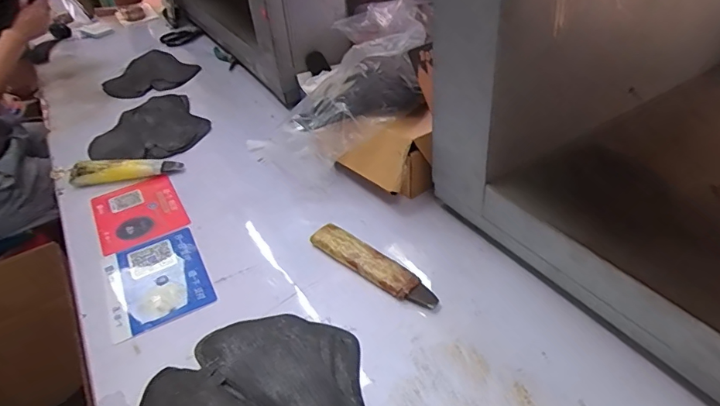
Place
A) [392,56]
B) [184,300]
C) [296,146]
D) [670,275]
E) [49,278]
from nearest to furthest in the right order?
1. [670,275]
2. [184,300]
3. [392,56]
4. [296,146]
5. [49,278]

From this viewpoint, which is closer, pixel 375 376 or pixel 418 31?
pixel 375 376

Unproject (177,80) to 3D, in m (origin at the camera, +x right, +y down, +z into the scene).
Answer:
(-0.421, -0.282, 1.091)

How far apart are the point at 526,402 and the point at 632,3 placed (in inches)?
18.04

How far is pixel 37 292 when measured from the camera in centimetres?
114.1

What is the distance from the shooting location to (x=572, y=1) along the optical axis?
0.483 meters

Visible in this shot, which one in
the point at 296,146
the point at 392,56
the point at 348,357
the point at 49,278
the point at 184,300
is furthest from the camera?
the point at 49,278

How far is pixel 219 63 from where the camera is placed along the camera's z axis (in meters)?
1.179

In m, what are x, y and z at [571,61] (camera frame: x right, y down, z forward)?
(0.247, -0.165, 0.551)

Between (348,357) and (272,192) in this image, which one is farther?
(272,192)

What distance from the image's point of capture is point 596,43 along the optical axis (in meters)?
0.552

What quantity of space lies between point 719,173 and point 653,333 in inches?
9.26

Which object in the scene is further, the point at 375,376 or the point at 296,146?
the point at 296,146

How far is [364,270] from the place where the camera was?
568mm

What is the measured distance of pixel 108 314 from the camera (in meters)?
0.560

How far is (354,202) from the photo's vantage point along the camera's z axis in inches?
28.29

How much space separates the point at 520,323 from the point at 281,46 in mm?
623

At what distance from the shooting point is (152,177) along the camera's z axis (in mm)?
781

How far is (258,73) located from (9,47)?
59.5cm

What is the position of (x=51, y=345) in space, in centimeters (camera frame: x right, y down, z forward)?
(-79.6, 36.8, 121.9)

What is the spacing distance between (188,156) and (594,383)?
707 mm

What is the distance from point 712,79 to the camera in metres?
0.694

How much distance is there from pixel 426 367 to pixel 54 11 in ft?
5.209
